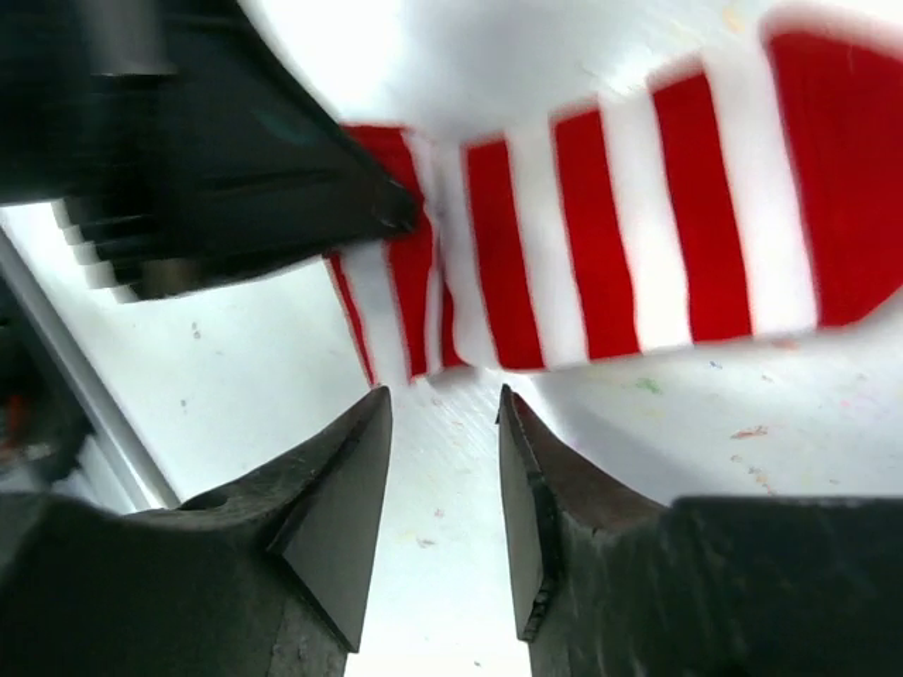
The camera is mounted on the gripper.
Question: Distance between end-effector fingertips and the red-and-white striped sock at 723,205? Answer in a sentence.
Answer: From the fingertips, the distance to the red-and-white striped sock at 723,205 comes to 9.7 cm.

